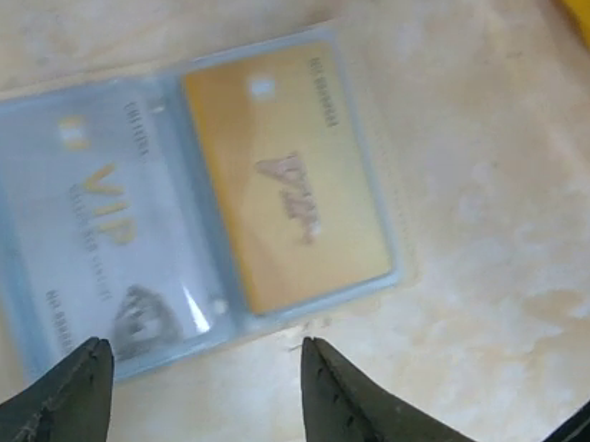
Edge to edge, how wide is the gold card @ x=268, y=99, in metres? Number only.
0.055
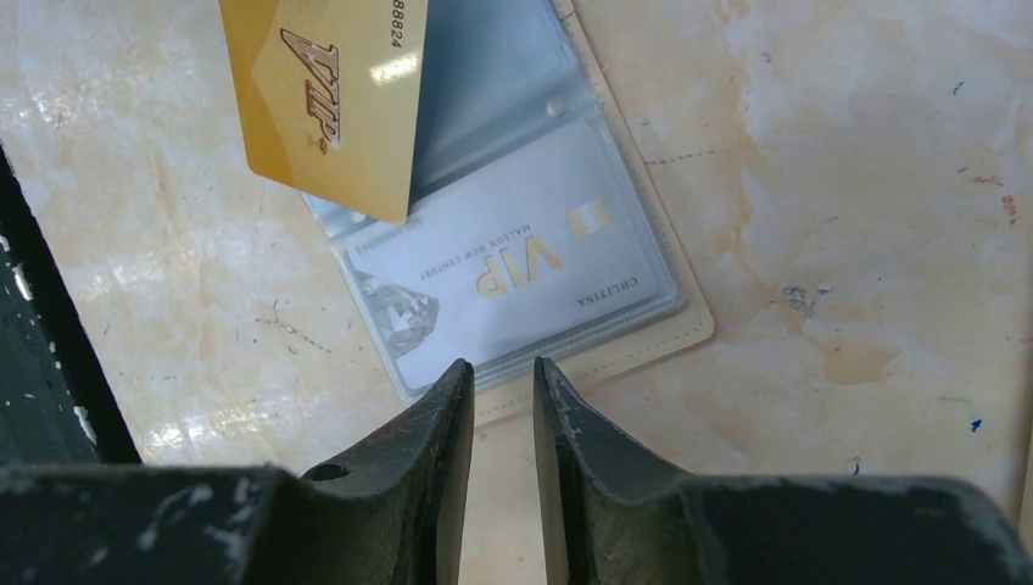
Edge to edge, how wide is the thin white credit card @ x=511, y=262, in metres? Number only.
0.054
